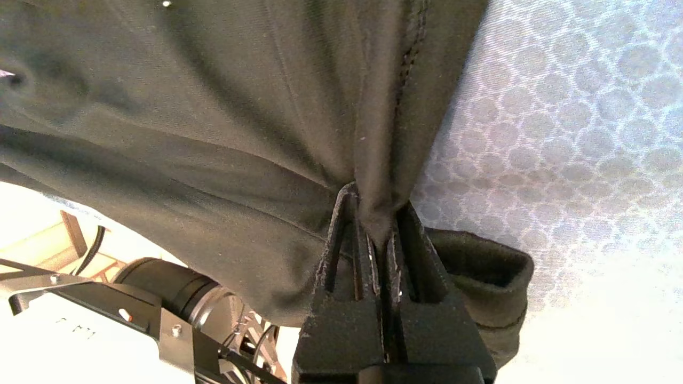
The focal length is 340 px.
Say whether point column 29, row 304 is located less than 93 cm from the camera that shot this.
yes
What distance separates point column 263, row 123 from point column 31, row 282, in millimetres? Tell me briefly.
As the crow flies, point column 263, row 123 to point column 31, row 282 is 510 mm.
